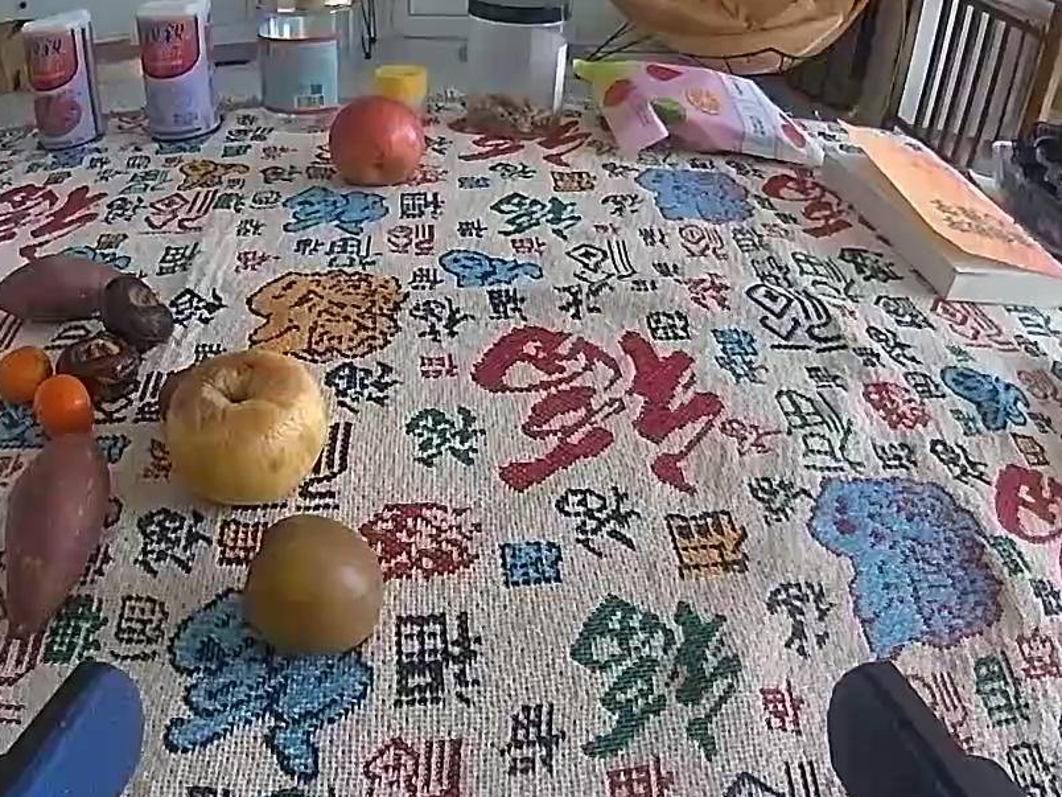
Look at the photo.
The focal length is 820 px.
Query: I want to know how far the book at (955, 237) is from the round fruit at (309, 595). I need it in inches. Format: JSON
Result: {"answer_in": 19.6}
